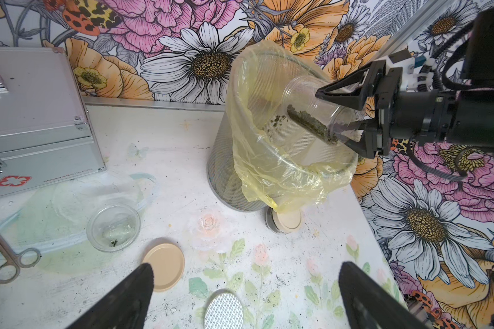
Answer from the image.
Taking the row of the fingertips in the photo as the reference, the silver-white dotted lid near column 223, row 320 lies below it.
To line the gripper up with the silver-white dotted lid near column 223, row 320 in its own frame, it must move 34cm down.
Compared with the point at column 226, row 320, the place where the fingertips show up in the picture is higher.
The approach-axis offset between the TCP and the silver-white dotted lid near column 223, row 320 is 15cm.
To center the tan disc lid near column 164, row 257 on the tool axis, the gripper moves 17cm left and 24cm down.
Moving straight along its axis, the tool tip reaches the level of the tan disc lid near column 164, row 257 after 20cm.
